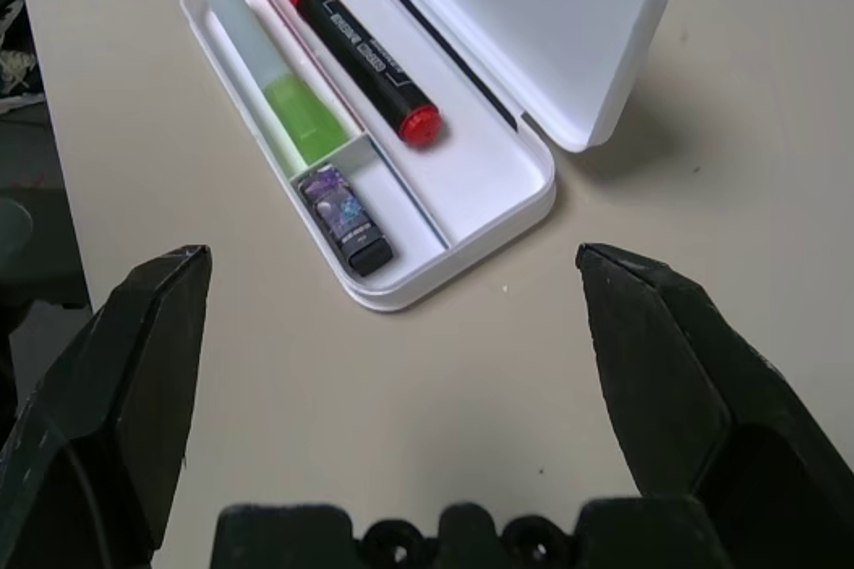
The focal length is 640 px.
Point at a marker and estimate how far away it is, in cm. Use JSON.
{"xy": [410, 114], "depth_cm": 24.2}
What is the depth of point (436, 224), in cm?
23.2
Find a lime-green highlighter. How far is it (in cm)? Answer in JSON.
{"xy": [313, 127], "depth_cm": 24.5}
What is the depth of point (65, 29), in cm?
33.8
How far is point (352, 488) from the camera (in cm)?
20.0
